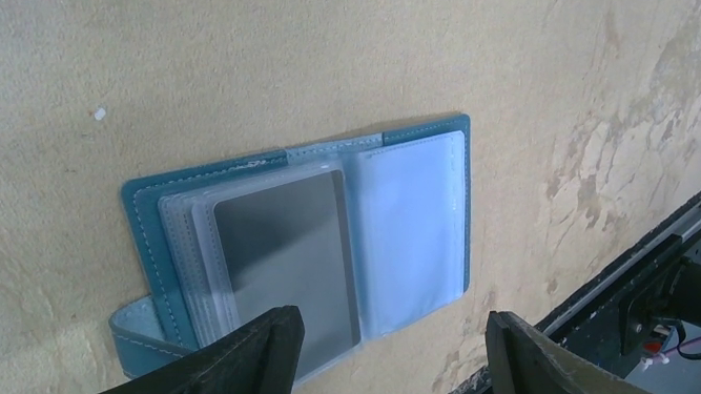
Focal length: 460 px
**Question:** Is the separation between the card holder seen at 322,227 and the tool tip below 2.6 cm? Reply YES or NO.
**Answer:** NO

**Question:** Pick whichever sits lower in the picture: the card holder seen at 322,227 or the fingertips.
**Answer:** the fingertips

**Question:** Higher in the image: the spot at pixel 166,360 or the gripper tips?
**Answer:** the gripper tips

